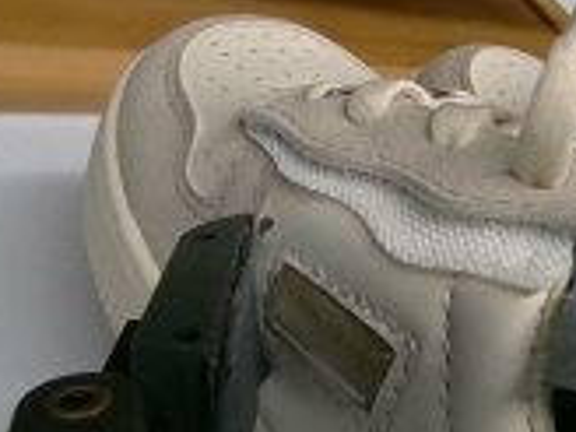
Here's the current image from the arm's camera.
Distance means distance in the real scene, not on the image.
The spot at pixel x=293, y=363 from the spot at pixel x=75, y=114, distance? Use a full sentence. The distance of the spot at pixel x=293, y=363 from the spot at pixel x=75, y=114 is about 15.7 centimeters.
Which one is closer up, the spot at pixel x=110, y=121 or the spot at pixel x=166, y=247? Use a full sentence. Of the spot at pixel x=110, y=121 and the spot at pixel x=166, y=247, the camera is closer to the spot at pixel x=166, y=247.
Between the spot at pixel x=173, y=1 and the spot at pixel x=75, y=114, which is further from where the shot was taken? Use a full sentence. Comparing the spot at pixel x=173, y=1 and the spot at pixel x=75, y=114, the more distant object is the spot at pixel x=173, y=1.
